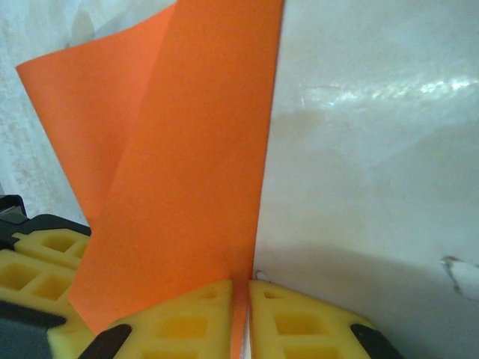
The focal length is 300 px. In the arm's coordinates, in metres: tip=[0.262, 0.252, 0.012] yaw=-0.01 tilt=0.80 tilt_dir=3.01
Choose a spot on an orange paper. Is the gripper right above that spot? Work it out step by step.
Orange paper: pixel (187, 127)
Going straight down, the gripper lands at: (245, 291)
Offset right in the image ≈ -0.017 m
Offset up in the image ≈ 0.051 m
Image right, in the arm's axes = (cos(yaw), sin(yaw)) = (cos(-0.01), sin(-0.01)) = (1.000, -0.010)
Image up, in the arm's axes = (-sin(yaw), cos(yaw)) = (0.010, 1.000)
Move = offset right × image right + offset up × image up = -0.017 × (1.000, -0.010) + 0.051 × (0.010, 1.000) = (-0.016, 0.051) m
Goal = tip + move = (0.262, 0.252) + (-0.016, 0.051) = (0.246, 0.303) m
Distance to move = √((-0.016)² + 0.051²) = 0.053 m
Lined up (within 0.02 m)? 0.053 ≥ 0.02, so no
